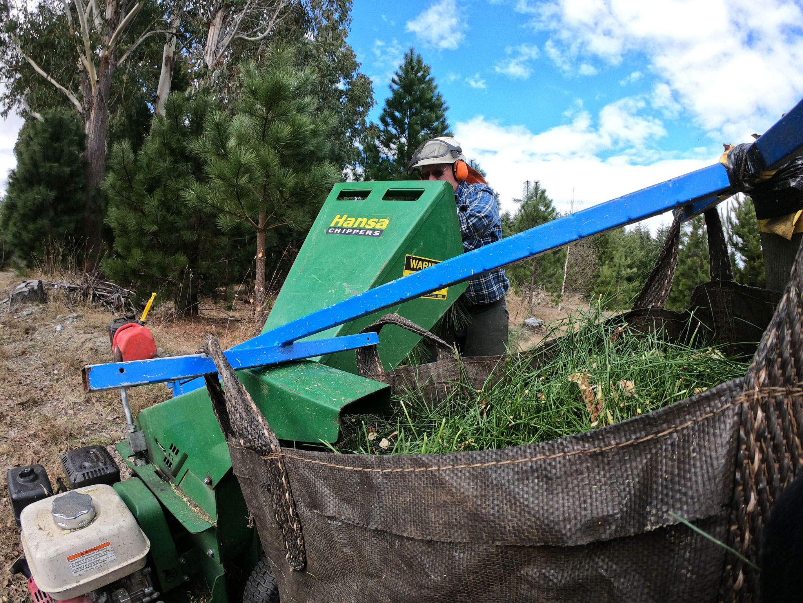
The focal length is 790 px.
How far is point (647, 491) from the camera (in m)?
1.273
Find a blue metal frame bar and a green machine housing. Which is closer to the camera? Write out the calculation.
Blue metal frame bar: pixel (505, 252), depth ~ 160.7 cm
Green machine housing: pixel (373, 260), depth ~ 247.3 cm
Depths: 160.7 < 247.3
Closer: blue metal frame bar
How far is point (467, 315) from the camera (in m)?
3.201
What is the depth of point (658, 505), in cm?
127.1
